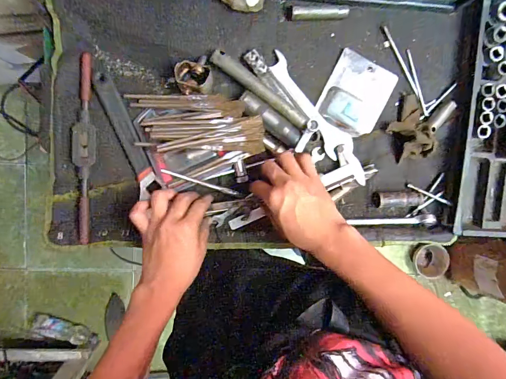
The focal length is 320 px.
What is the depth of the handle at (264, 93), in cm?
48.9
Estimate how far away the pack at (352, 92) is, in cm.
51.6
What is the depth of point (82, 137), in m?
0.456
